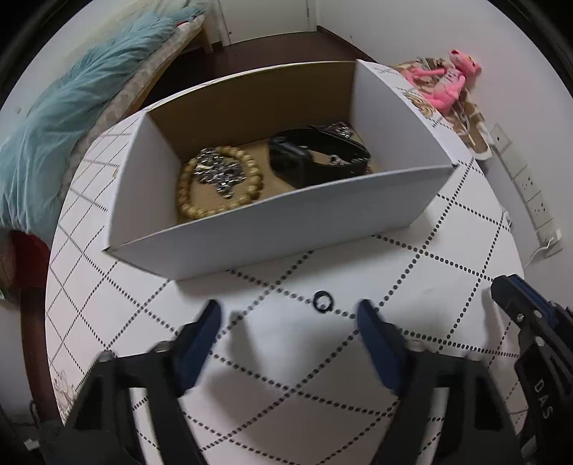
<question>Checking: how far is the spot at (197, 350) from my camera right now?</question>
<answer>About 7.8 cm.</answer>
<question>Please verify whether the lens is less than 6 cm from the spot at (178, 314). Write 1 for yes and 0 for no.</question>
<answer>0</answer>
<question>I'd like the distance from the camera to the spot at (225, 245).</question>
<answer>That's 10.7 cm.</answer>
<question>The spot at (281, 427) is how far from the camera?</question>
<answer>Roughly 10.4 cm from the viewpoint.</answer>
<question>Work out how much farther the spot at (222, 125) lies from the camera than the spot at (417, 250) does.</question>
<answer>The spot at (222, 125) sits 2.3 cm further back.</answer>
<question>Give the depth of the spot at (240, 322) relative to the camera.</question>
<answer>Maybe 13.3 cm.</answer>
